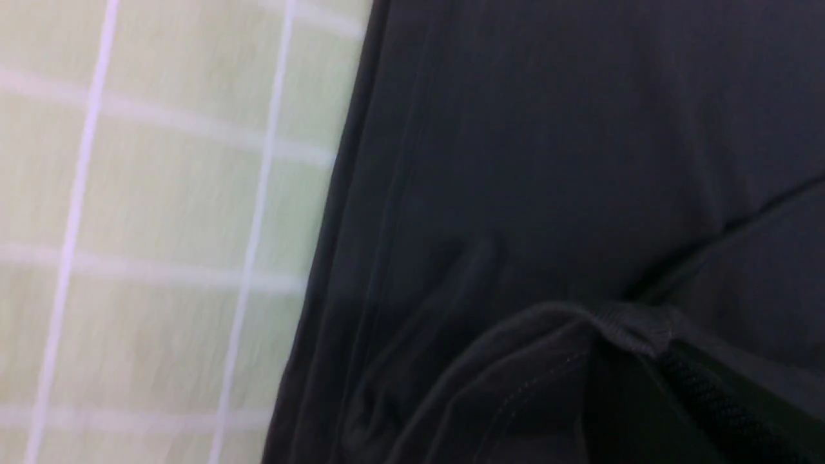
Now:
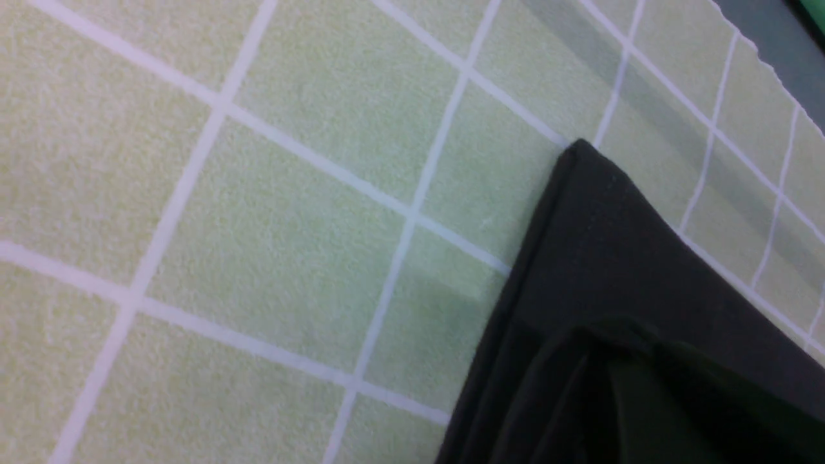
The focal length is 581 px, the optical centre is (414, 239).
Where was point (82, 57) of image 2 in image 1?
out of view
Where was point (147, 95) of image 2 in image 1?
out of view
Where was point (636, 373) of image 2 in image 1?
on the gripper
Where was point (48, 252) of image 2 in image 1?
out of view
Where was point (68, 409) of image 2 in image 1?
out of view
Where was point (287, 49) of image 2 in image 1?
out of view
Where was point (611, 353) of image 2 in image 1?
on the gripper
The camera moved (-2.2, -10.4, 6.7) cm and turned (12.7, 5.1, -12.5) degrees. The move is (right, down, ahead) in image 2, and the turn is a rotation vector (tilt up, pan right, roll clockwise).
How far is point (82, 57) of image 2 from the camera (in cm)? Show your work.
In image 1: out of view, so can't triangulate
Depth by eye ≈ 10.1 cm
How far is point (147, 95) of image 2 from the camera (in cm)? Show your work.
In image 1: out of view, so can't triangulate
Depth by eye ≈ 10.6 cm
